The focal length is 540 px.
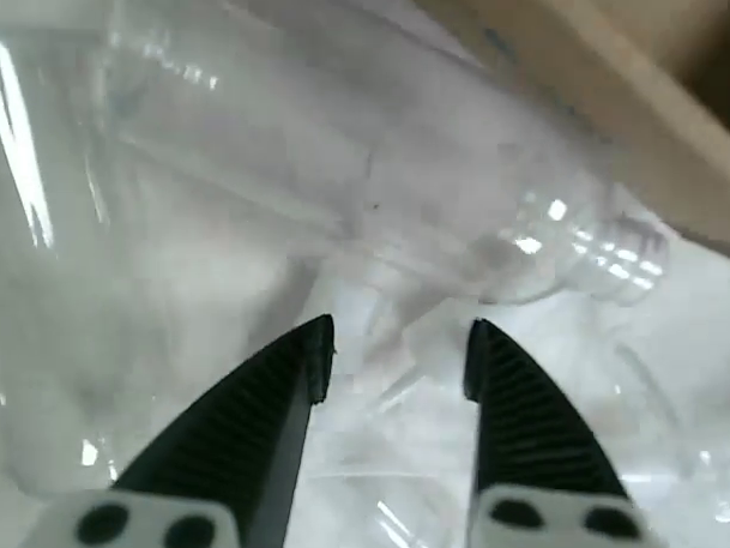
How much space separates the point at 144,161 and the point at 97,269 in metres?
0.03

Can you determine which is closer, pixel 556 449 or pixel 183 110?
pixel 556 449

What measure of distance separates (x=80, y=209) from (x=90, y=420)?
6.1 cm

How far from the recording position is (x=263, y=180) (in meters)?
0.14

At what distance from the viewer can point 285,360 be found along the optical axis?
122 mm

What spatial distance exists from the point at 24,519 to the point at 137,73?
0.14m

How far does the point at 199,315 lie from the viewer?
0.15 meters

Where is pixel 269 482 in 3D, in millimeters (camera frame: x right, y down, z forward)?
(-16, 34, 88)

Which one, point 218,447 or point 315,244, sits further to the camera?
point 315,244

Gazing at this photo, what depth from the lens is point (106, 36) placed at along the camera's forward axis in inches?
5.20

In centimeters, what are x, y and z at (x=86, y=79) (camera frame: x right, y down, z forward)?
(-6.8, -4.8, 13.5)

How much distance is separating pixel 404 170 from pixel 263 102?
0.129 ft

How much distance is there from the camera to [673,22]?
0.467 feet

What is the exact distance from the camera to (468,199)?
0.14m

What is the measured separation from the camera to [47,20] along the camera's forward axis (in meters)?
0.13

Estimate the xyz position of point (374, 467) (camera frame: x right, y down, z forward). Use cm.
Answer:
(0.3, 5.8, 16.3)

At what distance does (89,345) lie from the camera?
151mm

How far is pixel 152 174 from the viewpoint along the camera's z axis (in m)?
0.14

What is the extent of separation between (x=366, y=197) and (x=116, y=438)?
0.10m

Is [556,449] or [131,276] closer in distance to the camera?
[556,449]
